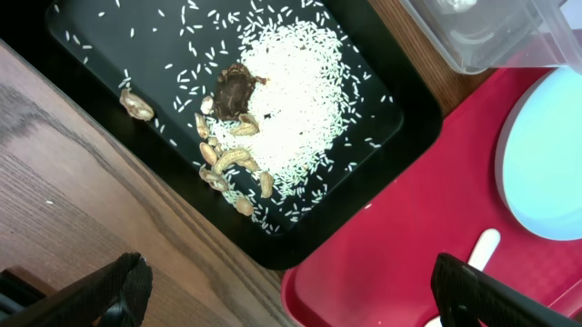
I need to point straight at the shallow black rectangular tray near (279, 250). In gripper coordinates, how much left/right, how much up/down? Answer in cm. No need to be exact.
left by 1 cm, down by 11 cm
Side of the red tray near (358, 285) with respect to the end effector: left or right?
right
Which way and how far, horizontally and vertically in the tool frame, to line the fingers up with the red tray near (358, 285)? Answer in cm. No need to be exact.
right by 7 cm, down by 17 cm
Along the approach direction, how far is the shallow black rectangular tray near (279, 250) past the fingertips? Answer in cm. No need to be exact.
13 cm
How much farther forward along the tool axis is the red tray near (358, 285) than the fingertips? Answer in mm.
144 mm
